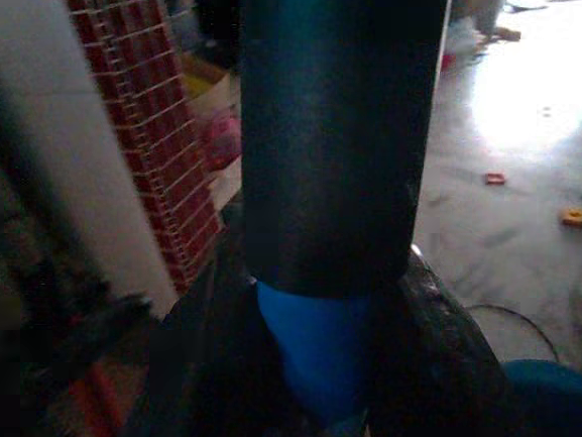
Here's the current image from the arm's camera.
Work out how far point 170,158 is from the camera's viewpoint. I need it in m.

0.800m.

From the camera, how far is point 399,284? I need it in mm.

67mm.

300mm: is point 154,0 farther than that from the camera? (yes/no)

Yes.

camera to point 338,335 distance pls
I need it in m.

0.061m.

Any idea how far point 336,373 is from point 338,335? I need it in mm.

7mm.

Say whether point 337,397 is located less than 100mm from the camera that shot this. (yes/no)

Yes.

